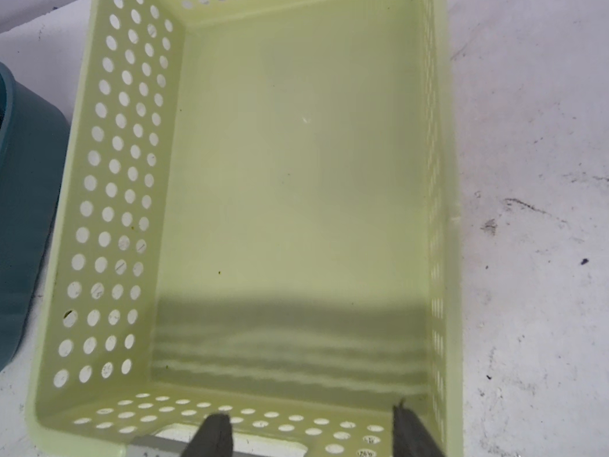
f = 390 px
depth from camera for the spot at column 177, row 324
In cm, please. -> 27.8 cm.
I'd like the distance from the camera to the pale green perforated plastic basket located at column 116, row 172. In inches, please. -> 10.0 in.
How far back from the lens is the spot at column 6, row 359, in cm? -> 31.8 cm.
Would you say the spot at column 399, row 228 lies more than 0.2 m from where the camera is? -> Yes.
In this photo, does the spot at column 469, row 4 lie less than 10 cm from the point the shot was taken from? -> No.
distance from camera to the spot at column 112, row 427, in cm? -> 20.5 cm.
